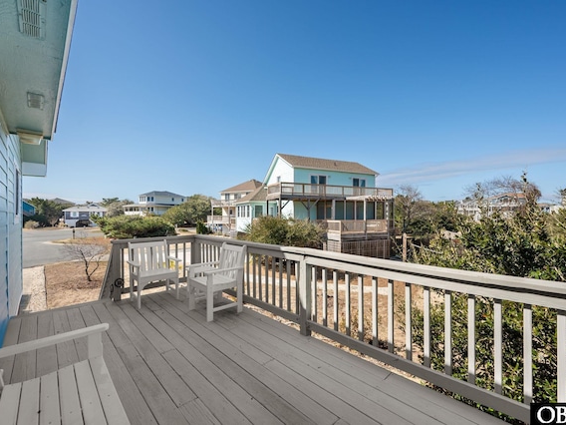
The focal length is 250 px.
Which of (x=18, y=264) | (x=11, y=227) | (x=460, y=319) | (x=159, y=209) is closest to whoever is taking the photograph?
(x=460, y=319)

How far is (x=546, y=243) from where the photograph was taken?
2553mm

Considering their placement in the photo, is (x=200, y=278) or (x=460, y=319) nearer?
(x=460, y=319)

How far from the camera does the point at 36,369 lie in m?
2.33

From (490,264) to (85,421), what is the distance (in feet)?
12.1

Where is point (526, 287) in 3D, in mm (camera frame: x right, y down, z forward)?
(1415, 436, 1460)

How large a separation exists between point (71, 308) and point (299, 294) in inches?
137

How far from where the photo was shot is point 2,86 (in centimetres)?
255

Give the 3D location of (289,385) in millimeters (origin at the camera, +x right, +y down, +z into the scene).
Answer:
(52, 1367, 2014)

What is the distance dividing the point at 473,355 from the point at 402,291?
6726 mm

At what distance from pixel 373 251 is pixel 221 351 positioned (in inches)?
518

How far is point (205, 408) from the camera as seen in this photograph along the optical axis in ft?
5.79

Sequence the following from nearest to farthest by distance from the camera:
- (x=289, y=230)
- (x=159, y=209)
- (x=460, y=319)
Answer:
(x=460, y=319), (x=289, y=230), (x=159, y=209)

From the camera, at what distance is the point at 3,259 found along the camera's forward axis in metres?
3.40

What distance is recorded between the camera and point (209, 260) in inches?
184

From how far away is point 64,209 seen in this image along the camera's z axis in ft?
145

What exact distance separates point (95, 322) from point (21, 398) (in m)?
2.44

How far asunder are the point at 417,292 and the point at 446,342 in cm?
503

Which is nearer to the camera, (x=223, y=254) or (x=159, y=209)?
(x=223, y=254)

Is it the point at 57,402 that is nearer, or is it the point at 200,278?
the point at 57,402

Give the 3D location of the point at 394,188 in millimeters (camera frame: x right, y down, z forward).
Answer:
(8472, -1865, 19288)

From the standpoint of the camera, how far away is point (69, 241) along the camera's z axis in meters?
16.4

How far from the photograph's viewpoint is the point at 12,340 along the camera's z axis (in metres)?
2.88
